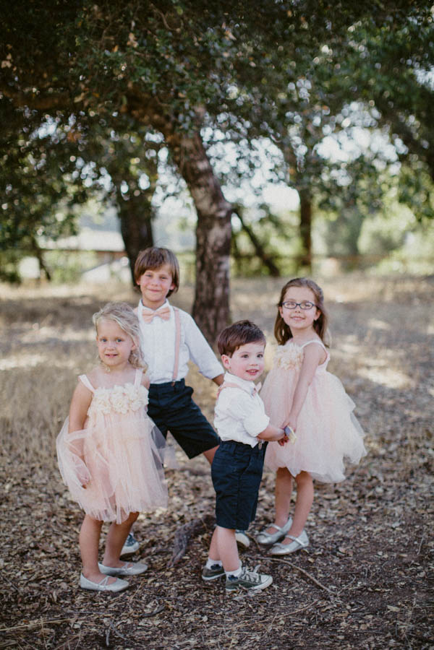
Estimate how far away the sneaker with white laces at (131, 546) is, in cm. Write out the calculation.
Opposite edges: (132, 533), (121, 556)
Actual span ~ 15.9 cm
Apparent span = sqrt((132 - 121)**2 + (556 - 533)**2) = 25 px
Focal length ~ 550 px
Distance = focal length * actual span / apparent span = 550 * 15.9 / 25 = 349.8 cm
